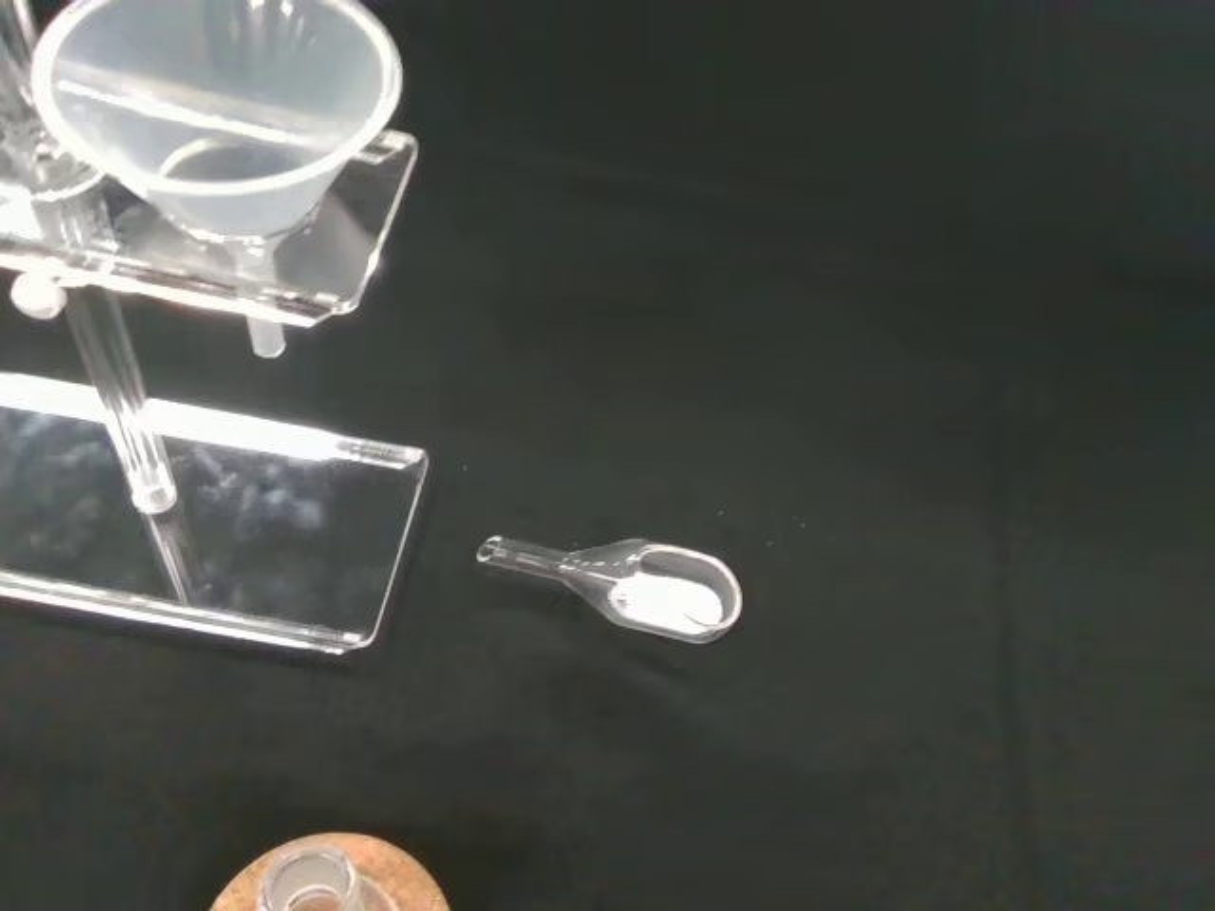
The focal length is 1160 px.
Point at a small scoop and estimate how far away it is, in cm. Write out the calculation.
Location: (676, 593)
Opposite edges: (480, 548), (740, 607)
Apparent size = sqrt((740 - 480)^2 + (607 - 548)^2) = 267 px
Real size ≈ 10.7 cm
Distance from the camera = focal length * real size / apparent size = 1160 * 10.7 / 267 = 46.5 cm
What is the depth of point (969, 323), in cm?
59.0
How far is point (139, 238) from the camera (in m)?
0.316
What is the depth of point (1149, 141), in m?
0.706
